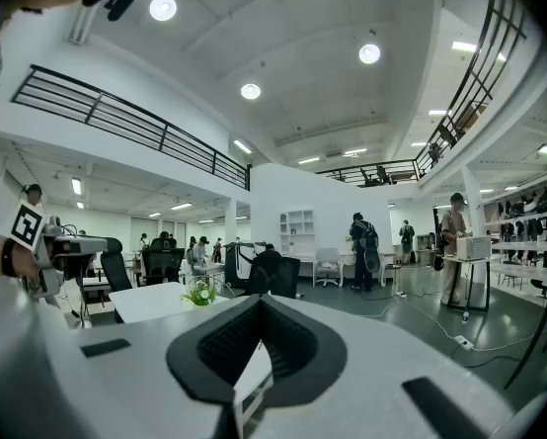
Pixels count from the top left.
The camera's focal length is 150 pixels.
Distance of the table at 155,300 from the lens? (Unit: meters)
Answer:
0.74 metres.
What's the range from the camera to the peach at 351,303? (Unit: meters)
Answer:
Not in view.
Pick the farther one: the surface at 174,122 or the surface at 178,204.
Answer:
The surface at 178,204.
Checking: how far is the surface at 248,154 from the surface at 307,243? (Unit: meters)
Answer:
5.97 metres.
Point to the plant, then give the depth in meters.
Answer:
201,291, 0.59 metres
